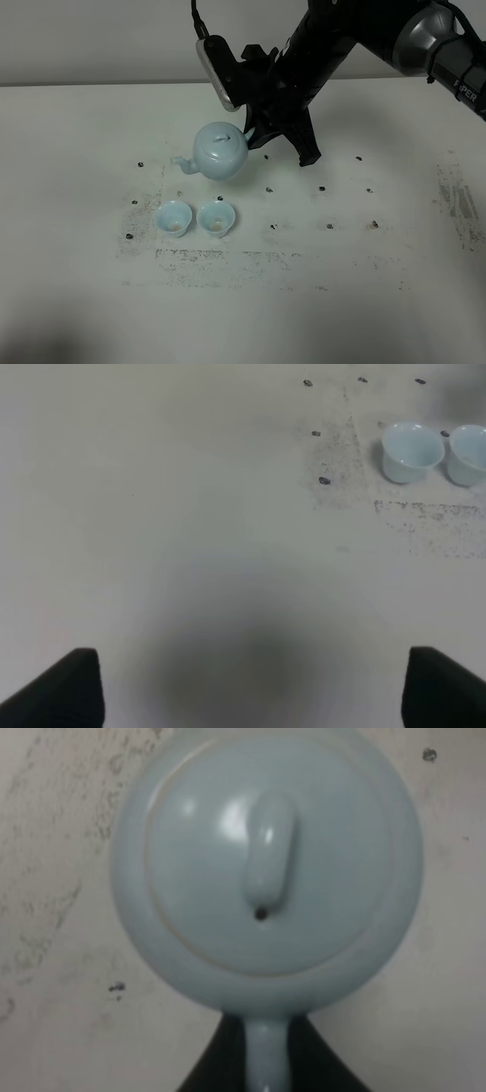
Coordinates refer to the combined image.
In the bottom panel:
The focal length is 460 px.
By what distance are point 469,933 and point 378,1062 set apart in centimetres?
11.1

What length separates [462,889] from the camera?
1.069 feet

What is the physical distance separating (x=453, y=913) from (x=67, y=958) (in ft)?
0.835

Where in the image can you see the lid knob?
(267,861)

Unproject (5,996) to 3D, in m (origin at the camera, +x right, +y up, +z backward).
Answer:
(-0.132, -0.047, -0.258)

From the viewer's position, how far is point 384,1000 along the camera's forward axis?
0.313 metres

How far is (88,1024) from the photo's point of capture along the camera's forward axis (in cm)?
26.9

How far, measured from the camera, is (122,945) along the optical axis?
273 millimetres

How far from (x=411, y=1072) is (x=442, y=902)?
0.119 meters

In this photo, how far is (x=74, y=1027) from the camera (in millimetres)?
267

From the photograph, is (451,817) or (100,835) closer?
(100,835)

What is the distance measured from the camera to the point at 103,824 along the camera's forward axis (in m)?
0.270

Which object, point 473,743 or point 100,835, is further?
point 473,743

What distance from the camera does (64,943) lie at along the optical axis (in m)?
0.265

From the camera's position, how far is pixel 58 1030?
0.265 meters

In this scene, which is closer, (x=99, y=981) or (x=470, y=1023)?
(x=99, y=981)

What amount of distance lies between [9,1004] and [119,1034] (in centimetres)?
6.2

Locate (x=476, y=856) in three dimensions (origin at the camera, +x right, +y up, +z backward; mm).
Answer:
(162, 38, -328)
